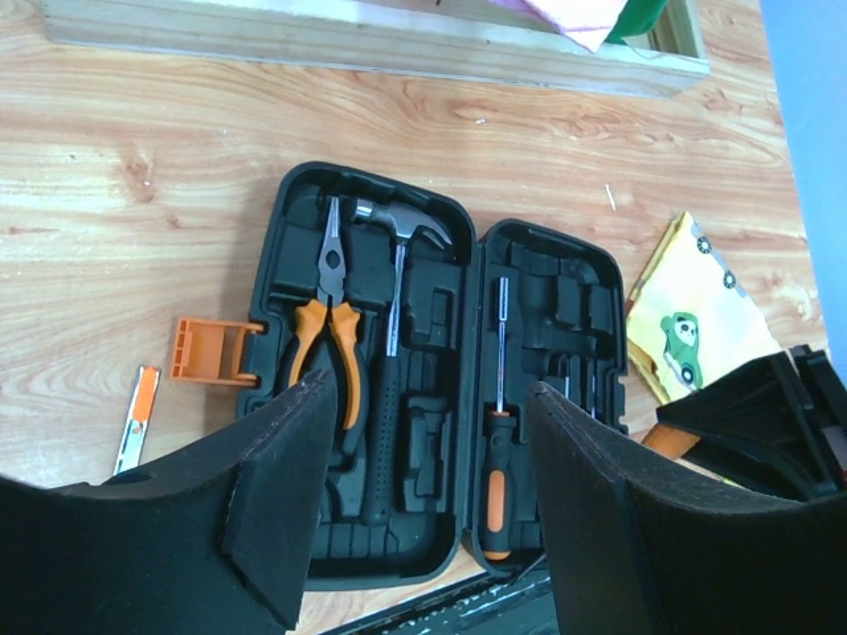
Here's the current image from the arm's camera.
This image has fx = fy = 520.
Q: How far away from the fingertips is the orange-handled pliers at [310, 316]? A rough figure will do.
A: approx. 177 millimetres
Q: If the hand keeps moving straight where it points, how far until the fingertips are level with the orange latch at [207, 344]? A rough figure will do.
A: approx. 97 millimetres
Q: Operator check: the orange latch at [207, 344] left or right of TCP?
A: left
